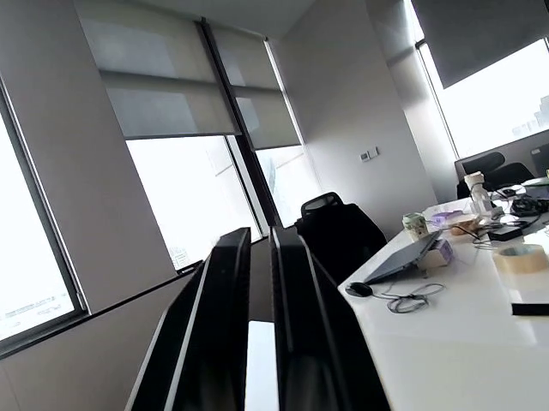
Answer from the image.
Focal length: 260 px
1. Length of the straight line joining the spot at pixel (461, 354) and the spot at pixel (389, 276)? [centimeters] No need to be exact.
Best guess: 47 cm.
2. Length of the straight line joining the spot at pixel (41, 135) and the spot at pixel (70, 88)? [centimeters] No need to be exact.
Best guess: 31 cm.
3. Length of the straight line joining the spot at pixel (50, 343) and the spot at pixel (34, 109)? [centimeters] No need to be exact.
Best guess: 107 cm.
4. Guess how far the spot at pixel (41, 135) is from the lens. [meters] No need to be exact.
About 1.23 m from the camera.
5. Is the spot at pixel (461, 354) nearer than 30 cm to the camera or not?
no
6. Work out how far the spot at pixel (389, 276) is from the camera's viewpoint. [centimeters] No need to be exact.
That's 93 cm.
